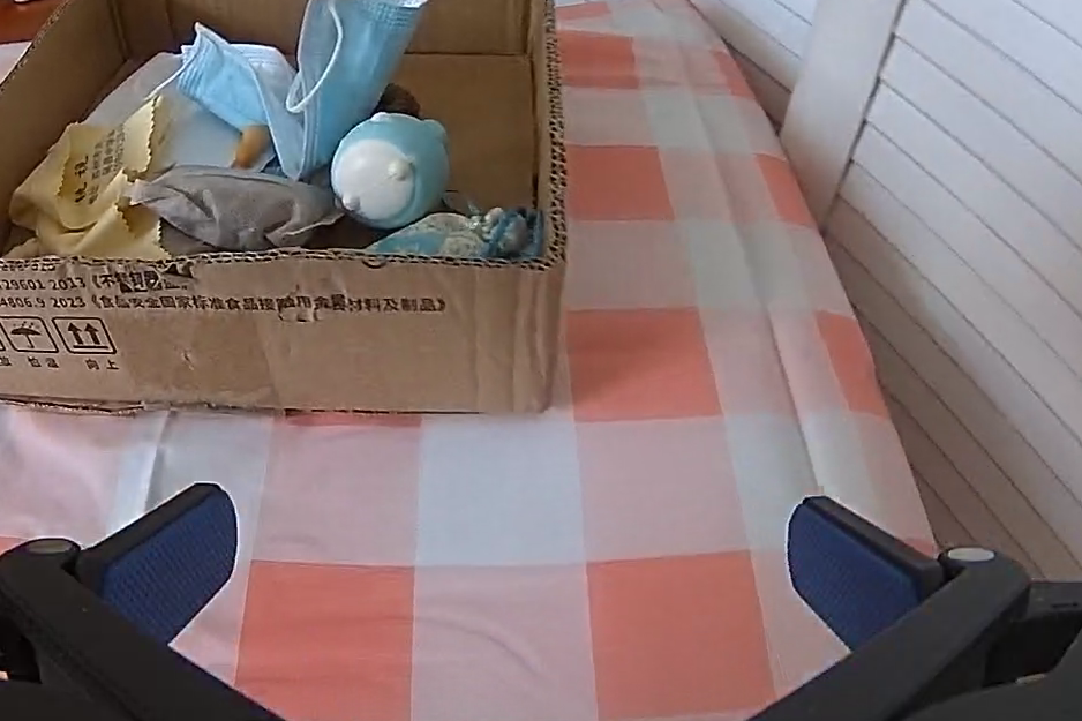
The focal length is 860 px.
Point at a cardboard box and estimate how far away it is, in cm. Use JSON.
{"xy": [245, 332], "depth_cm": 27.2}
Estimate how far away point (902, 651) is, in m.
0.073
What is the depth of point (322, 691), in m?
0.239
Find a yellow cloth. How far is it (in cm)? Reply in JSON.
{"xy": [83, 188], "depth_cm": 34.7}
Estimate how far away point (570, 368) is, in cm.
33.0
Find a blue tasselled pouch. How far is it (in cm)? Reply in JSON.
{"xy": [452, 234], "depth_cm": 32.4}
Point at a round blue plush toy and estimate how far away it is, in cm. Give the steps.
Pixel: (389, 167)
Endpoints: (329, 171), (449, 171)
Apparent span = 449 - 329 = 120 px
Actual span ≈ 4.7 cm
Distance from the camera = focal length × actual span / apparent span = 860 × 4.7 / 120 = 33.7 cm
